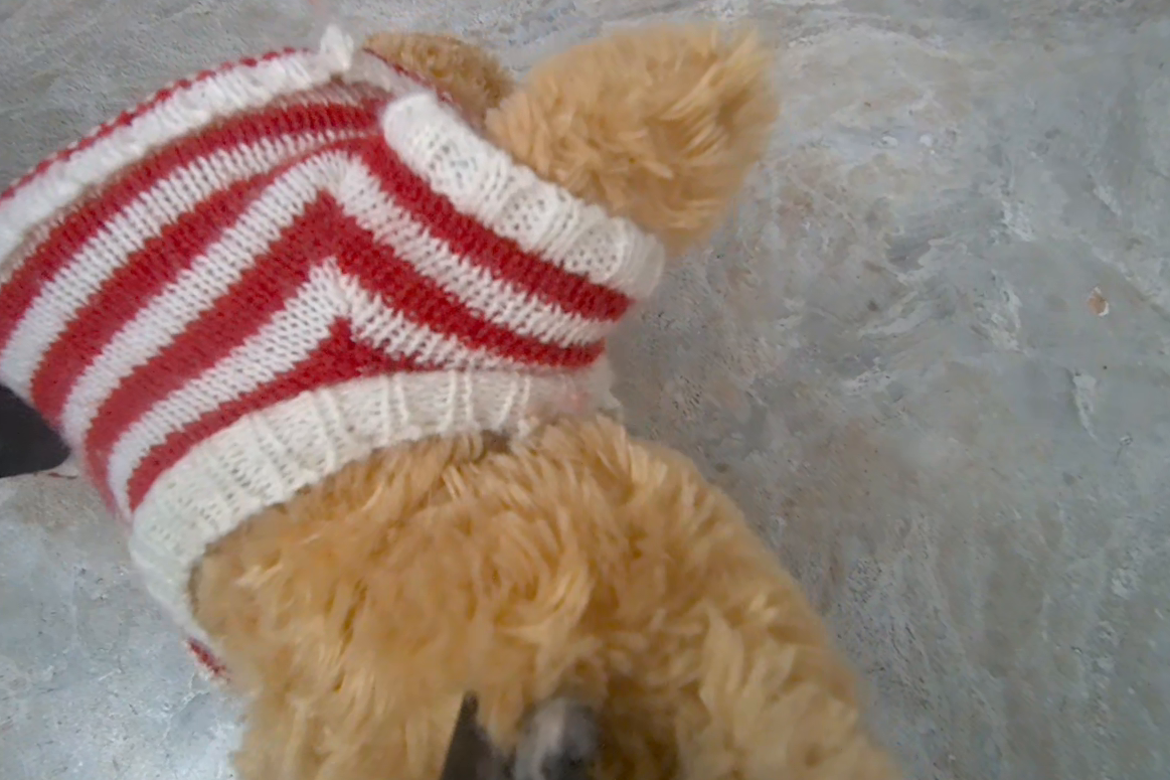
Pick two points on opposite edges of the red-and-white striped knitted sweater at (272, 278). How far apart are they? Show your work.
Actual span ≈ 7.7 cm
Edge pixels: (161, 92), (374, 450)
Span in the image = √((374 − 161)² + (450 − 92)²) = 417 px
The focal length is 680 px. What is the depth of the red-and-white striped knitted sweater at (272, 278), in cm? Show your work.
Distance = focal length × actual span / span in the image = 680 × 7.7 / 417 = 12.6 cm
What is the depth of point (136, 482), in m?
0.122
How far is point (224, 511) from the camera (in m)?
0.112
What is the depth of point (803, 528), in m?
0.251
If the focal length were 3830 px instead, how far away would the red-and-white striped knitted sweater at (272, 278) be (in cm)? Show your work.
Distance = focal length × actual span / span in the image = 3830 × 7.7 / 417 = 70.7 cm
